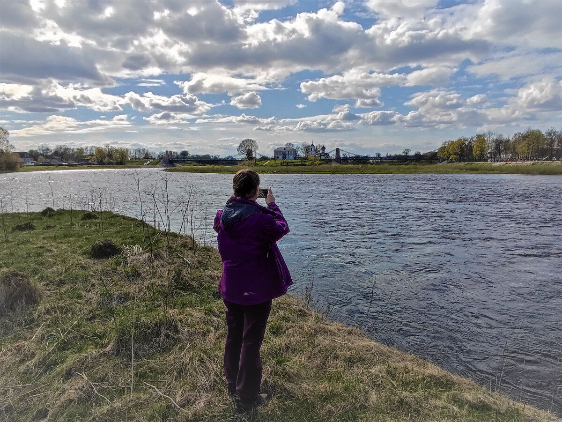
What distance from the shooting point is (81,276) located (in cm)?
824

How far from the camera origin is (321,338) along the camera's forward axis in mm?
5859

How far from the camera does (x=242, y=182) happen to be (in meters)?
3.69

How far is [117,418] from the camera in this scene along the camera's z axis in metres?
3.80

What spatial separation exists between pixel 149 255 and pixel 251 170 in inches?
273

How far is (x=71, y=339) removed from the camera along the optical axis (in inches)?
213

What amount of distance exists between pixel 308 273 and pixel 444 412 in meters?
7.07

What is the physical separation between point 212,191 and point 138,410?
36.3 meters

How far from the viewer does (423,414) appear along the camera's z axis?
3.98m

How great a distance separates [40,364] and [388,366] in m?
4.75

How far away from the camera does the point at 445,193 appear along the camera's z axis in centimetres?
3916

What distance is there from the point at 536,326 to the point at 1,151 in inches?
3611

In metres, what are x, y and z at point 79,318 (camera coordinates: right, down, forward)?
(-3.40, 1.82, 6.00)

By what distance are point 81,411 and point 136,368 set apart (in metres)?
0.88

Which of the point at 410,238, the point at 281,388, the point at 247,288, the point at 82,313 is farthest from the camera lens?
the point at 410,238

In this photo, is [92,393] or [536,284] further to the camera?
[536,284]

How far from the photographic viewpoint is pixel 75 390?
4129 mm

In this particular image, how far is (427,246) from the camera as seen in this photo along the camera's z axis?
14727 mm

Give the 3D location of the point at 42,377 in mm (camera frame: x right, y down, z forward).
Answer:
(-2972, 2081, 4441)

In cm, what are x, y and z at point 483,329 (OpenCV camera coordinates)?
(425, 249, 747)

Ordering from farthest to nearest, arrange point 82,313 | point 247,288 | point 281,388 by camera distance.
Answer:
point 82,313, point 281,388, point 247,288

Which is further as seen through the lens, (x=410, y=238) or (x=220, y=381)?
(x=410, y=238)

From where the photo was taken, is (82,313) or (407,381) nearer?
(407,381)
